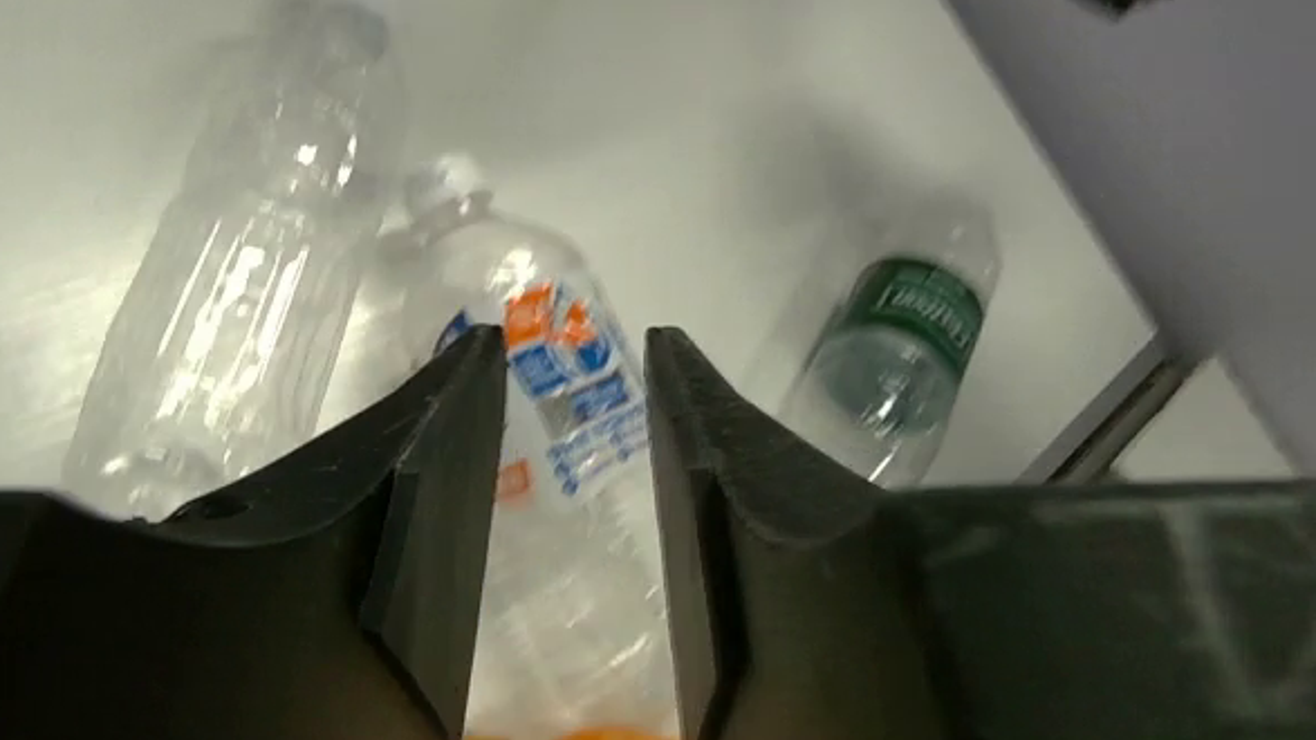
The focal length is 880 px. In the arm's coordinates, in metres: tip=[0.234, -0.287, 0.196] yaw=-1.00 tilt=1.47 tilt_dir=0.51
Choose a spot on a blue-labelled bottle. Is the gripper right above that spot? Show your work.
Blue-labelled bottle: at (566, 371)
Going straight down, the gripper lands at: (313, 555)
Error right in the picture ≈ 0.055 m
Error up in the picture ≈ 0.050 m
Picture right, in the arm's axes = (cos(yaw), sin(yaw)) = (cos(-1.00), sin(-1.00)) = (0.540, -0.841)
Picture up, in the arm's axes = (-sin(yaw), cos(yaw)) = (0.841, 0.540)
Move = error right × picture right + error up × picture up = 0.055 × (0.540, -0.841) + 0.050 × (0.841, 0.540) = (0.072, -0.019) m
Goal = tip + move = (0.234, -0.287) + (0.072, -0.019) = (0.306, -0.306) m
Distance to move = √(0.072² + (-0.019)²) = 0.074 m
Lined up (within 0.02 m)? 0.074 ≥ 0.02, so no
